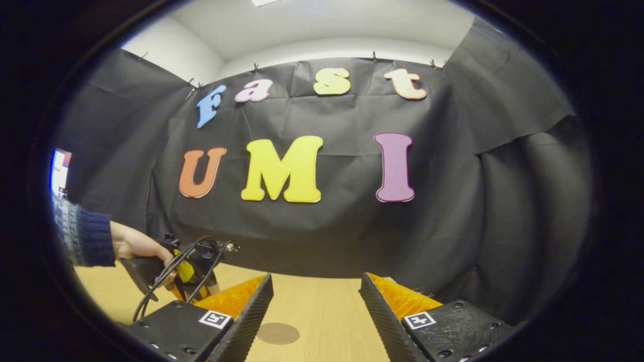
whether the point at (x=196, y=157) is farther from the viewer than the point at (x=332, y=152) yes
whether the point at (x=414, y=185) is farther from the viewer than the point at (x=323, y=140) no
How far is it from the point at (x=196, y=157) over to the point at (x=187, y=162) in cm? approx. 8.0cm
